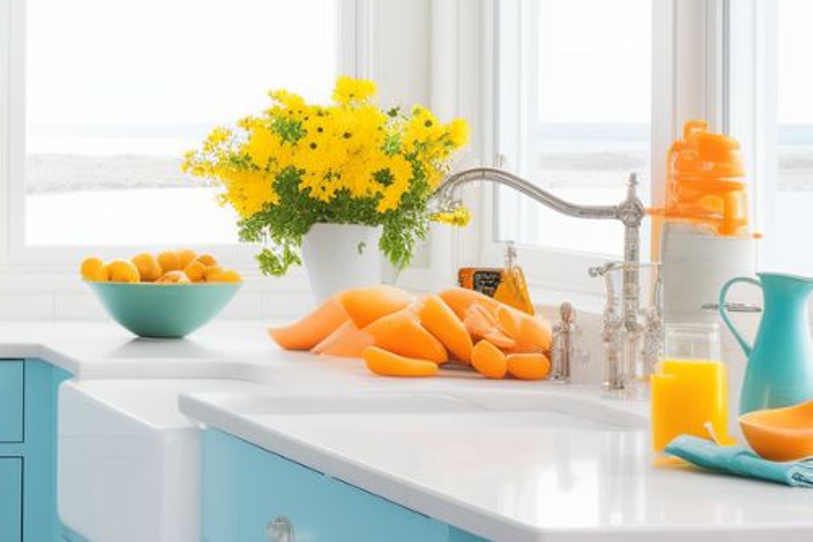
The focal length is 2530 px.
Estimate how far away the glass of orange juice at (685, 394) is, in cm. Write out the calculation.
Edges: (703, 314), (708, 441)
True size ≈ 16.0 cm
Size in pixels = √((708 - 703)² + (441 - 314)²) = 127 px
Distance from the camera = focal length × true size / size in pixels = 2530 × 16.0 / 127 = 318.7 cm
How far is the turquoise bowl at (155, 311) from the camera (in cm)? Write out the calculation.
Edges: (92, 289), (239, 289)
True size ≈ 28.2 cm
Size in pixels = 239 - 92 = 147 px
Distance from the camera = focal length × true size / size in pixels = 2530 × 28.2 / 147 = 485.3 cm
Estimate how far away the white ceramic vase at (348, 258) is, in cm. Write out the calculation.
Edges: (301, 264), (394, 264)
True size ≈ 17.7 cm
Size in pixels = 394 - 301 = 93 px
Distance from the camera = focal length × true size / size in pixels = 2530 × 17.7 / 93 = 481.5 cm
